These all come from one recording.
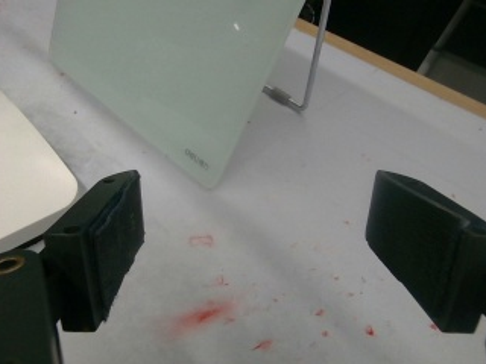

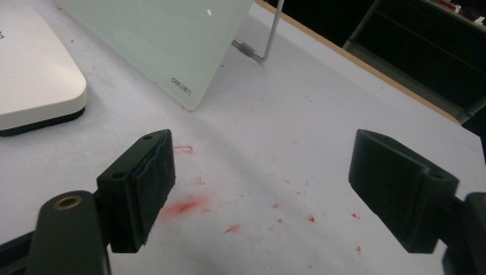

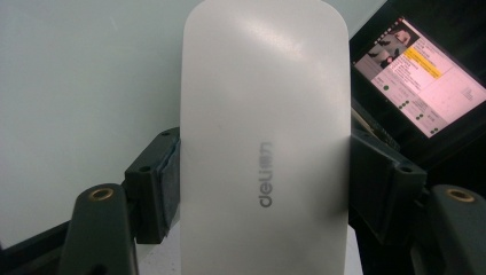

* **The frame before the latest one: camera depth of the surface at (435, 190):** 6.8 cm
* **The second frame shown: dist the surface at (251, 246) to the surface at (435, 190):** 10.7 cm
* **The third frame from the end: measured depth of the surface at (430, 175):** 28.8 cm
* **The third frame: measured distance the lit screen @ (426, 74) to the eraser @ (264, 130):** 160.0 cm
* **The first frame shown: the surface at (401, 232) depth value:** 8.7 cm
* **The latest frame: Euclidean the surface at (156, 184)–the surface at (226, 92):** 3.9 cm
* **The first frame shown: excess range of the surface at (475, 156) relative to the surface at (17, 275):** 26.6 cm
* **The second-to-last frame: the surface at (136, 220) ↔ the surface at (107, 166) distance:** 9.8 cm
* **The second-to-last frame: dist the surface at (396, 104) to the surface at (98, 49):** 38.3 cm
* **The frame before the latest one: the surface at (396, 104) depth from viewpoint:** 36.3 cm
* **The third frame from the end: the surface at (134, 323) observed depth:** 15.6 cm
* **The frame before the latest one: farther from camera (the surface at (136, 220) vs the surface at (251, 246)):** the surface at (251, 246)
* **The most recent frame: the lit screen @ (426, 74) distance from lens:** 131.7 cm
